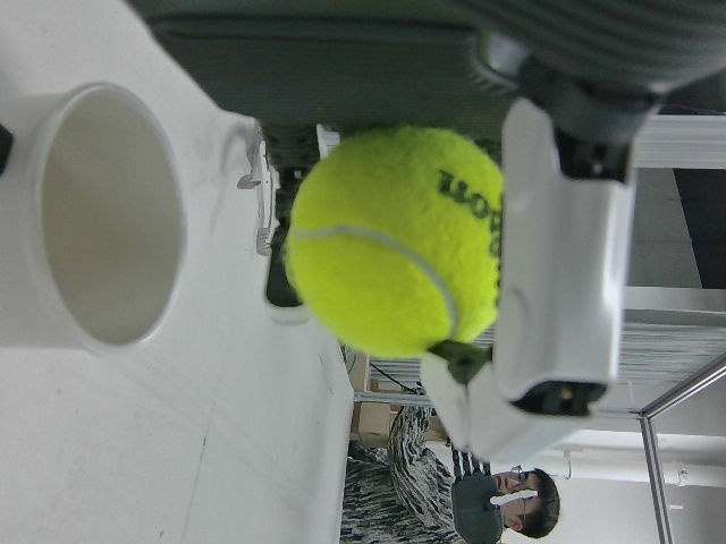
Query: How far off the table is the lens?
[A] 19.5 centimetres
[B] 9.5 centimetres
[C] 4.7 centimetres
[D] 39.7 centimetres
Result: A
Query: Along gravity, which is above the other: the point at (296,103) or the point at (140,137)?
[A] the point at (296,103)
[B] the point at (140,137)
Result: A
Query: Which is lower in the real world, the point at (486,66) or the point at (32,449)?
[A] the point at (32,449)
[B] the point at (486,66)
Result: A
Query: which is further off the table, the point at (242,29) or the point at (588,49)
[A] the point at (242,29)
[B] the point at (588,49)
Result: B
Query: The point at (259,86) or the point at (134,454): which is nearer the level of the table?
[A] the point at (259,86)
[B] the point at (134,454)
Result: B
